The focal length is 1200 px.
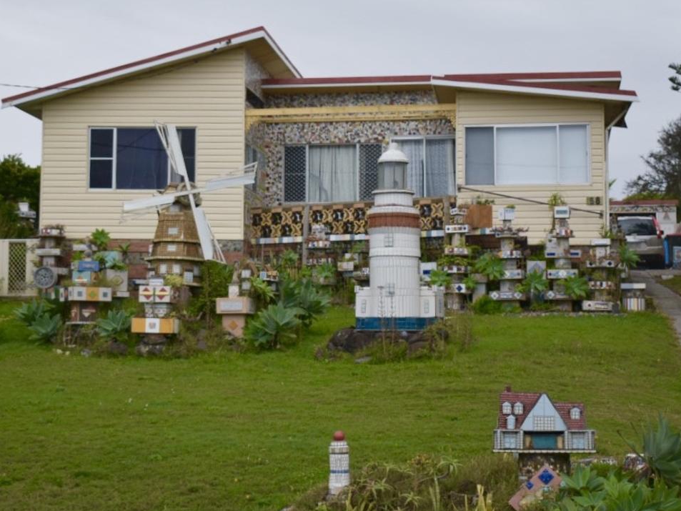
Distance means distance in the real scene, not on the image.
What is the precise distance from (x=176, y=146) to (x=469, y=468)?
15.2 meters

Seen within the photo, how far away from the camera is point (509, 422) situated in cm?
1075

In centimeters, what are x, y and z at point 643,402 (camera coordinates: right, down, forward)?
(414, 201, 1648)

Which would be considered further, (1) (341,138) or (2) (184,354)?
(1) (341,138)

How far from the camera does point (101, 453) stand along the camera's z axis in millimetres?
13928

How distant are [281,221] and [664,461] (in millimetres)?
18997

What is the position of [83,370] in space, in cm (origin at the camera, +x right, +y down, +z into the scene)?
(-427, 191, 1980)

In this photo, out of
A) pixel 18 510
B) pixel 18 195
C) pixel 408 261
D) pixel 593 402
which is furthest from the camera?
pixel 18 195

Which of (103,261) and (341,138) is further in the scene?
(341,138)

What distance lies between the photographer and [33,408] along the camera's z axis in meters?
16.5

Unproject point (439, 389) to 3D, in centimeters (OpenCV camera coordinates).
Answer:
(142, 194, 1733)

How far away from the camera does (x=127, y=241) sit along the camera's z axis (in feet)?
92.7

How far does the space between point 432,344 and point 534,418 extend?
9.38m

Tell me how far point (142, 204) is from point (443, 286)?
638 centimetres

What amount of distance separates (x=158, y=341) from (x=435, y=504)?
11462 mm

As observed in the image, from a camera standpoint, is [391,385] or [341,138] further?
[341,138]

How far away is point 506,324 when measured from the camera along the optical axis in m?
22.7

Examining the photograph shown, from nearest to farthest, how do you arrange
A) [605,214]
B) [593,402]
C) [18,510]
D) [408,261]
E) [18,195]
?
[18,510] → [593,402] → [408,261] → [605,214] → [18,195]

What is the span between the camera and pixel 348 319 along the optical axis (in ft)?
78.7

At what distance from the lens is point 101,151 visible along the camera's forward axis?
28.8m

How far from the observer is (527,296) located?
25.1m

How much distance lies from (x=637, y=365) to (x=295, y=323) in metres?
5.95

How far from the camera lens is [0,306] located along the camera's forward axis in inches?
1045
